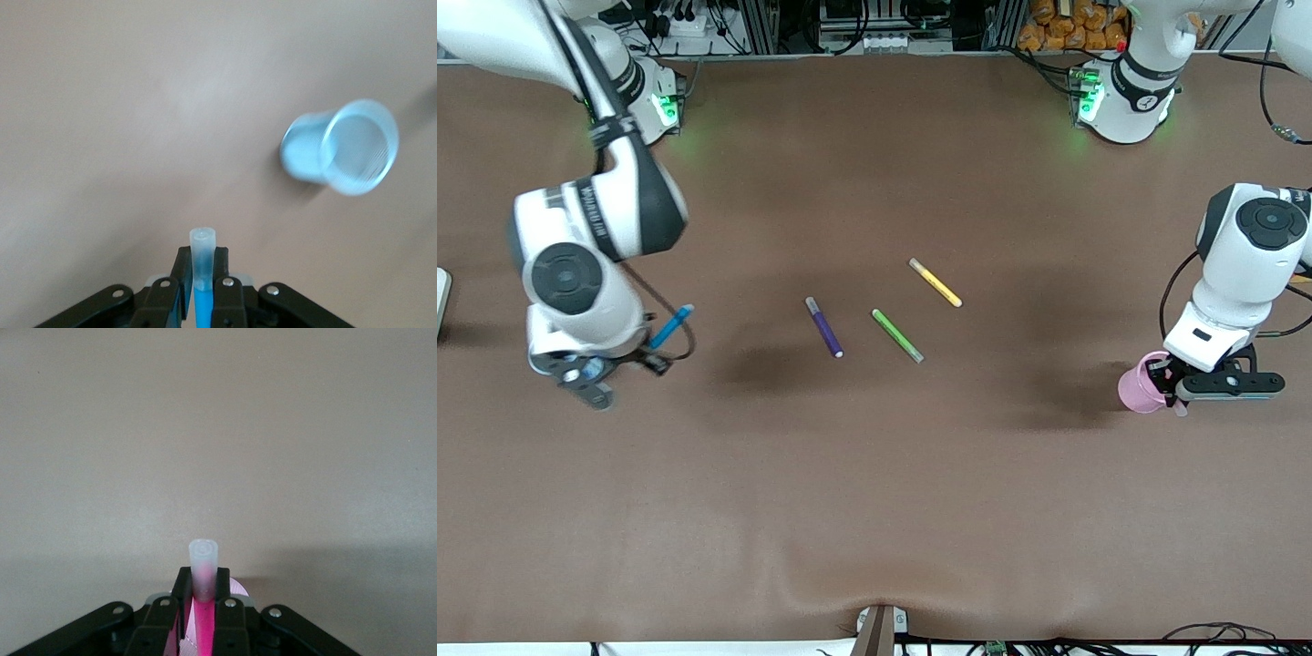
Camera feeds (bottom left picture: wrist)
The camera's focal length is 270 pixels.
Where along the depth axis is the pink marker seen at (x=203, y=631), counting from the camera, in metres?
0.158
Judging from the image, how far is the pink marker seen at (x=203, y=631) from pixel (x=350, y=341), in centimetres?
36.2
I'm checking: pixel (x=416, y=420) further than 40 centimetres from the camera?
no
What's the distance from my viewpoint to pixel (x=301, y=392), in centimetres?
32.0
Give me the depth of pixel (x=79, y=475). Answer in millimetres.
332
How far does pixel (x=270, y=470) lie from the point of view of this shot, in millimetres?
307
